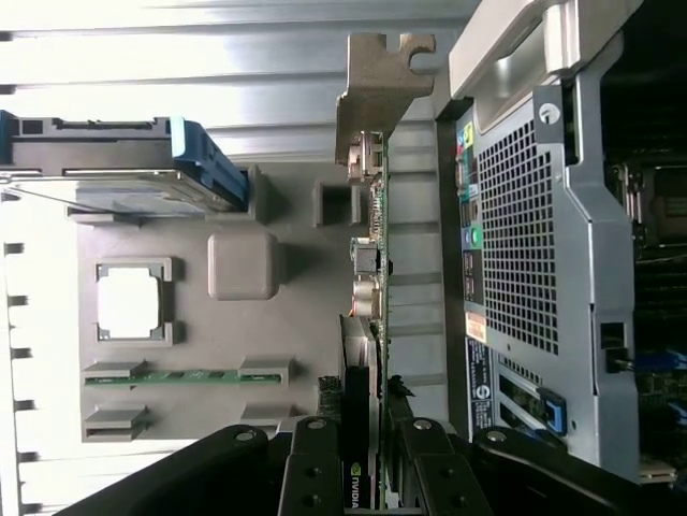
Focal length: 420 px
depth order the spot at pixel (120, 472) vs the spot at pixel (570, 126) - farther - The spot at pixel (120, 472)
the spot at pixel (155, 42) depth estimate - 0.324 meters
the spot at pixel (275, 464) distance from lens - 0.098 meters
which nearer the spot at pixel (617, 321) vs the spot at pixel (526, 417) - The spot at pixel (617, 321)
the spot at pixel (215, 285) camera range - 0.180 meters
